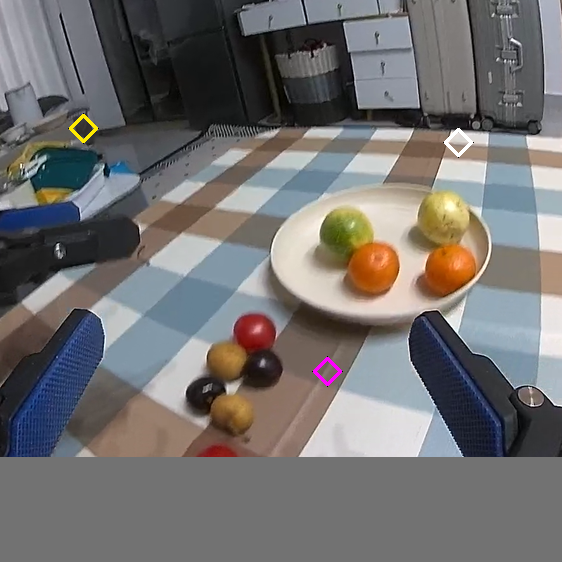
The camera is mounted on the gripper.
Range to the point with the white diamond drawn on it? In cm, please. 55.1
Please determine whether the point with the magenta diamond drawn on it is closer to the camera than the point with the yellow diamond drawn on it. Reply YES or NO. YES
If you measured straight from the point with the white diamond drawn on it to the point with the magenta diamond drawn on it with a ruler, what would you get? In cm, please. 44.6
